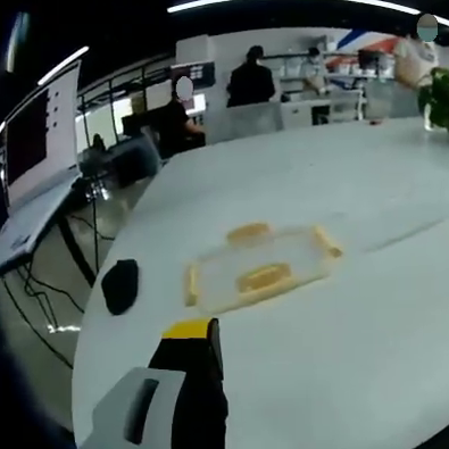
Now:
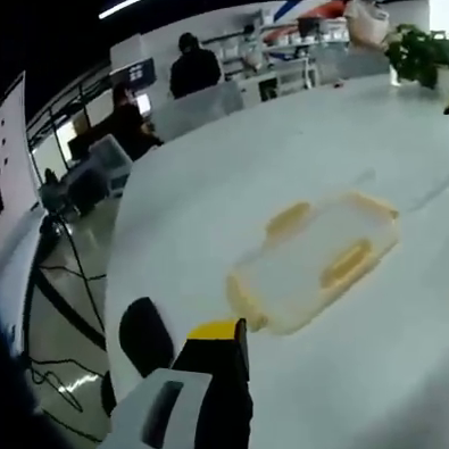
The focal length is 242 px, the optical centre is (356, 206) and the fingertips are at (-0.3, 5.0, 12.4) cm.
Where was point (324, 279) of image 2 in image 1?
[240, 284]
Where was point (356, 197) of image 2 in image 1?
[314, 231]
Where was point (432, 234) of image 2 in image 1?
[361, 277]
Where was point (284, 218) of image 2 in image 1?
[241, 232]
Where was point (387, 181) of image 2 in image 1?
[353, 222]
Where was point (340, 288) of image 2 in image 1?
[253, 297]
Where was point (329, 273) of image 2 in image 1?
[243, 281]
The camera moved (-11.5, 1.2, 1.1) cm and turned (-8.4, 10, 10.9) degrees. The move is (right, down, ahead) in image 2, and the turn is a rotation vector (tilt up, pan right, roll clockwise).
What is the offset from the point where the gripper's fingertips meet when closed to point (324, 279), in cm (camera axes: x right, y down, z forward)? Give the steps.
Match in image 1: (240, 284)
Lens distortion: too large to triangulate
Depth: about 19.7 cm
Right of the camera: about -2.7 cm
Down from the camera: about 6.1 cm
Offset = (right, down, depth) - fingertips = (-2.7, 6.1, 19.7) - (-0.3, 5.0, 12.4) = (-2.4, 1.1, 7.3) cm
Between the fingers? no
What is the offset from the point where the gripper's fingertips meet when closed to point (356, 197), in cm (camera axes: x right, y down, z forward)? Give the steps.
Match in image 1: (314, 231)
Lens distortion: small
Without the rotation = (314, 231) rotated by (8.4, -10, -10.9) degrees = (272, 208)
Disparity in x = 272 - 356 = -84 px
Pixels from centre = 272 - 356 = -84 px
Depth = (focal length * move right - pixels from centre * move ahead) / disparity = (242 * (-11.5) - (-84) * 1.1) / (-84) = (-2783 - (-92.4)) / (-84) = -2690.6 / (-84) = 32.0 cm
Right of the camera = (x - centre x) * depth / focal length = (356 - 356) * 32.0 / 242 = 0.0 cm
Down from the camera = (y - centre y) * depth / focal length = (197 - 206) * 32.0 / 242 = -1.2 cm
Offset = (right, down, depth) - fingertips = (0.0, -1.2, 32.0) - (-0.3, 5.0, 12.4) = (0.3, -6.2, 19.6) cm
Between the fingers? no
